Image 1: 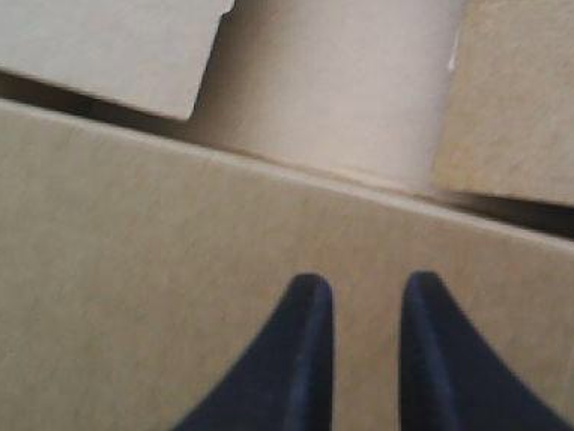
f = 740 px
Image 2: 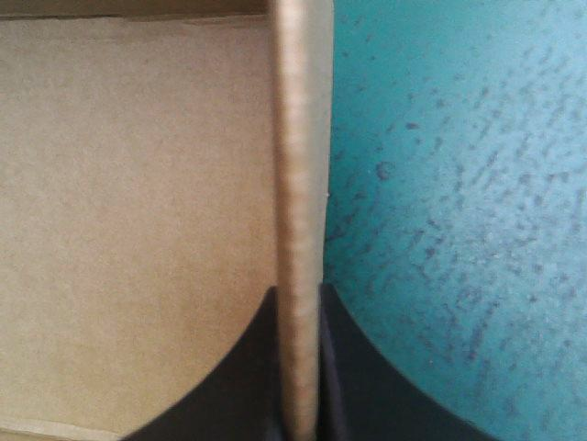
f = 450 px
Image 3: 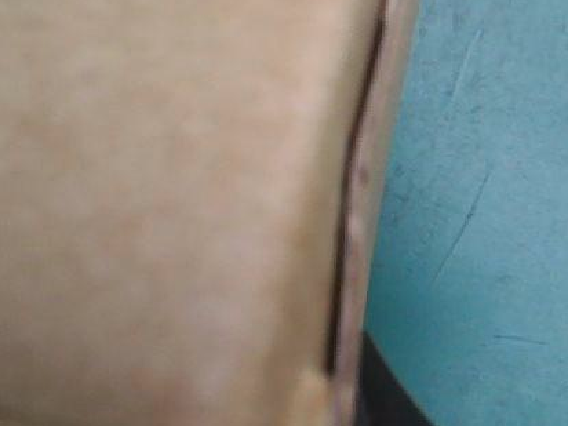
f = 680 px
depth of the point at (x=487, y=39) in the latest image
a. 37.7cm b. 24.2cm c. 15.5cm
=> b
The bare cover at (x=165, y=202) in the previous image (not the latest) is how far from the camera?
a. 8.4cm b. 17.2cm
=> b
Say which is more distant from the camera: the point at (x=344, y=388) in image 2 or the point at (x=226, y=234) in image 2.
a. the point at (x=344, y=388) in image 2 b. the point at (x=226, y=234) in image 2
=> b
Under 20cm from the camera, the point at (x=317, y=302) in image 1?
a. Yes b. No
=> a
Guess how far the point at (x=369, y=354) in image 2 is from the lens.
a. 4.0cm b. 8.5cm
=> b
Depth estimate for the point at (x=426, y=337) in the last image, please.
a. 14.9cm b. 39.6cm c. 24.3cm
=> c
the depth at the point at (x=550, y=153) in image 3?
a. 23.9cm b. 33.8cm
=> a
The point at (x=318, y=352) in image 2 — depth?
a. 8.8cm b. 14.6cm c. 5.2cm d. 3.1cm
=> a
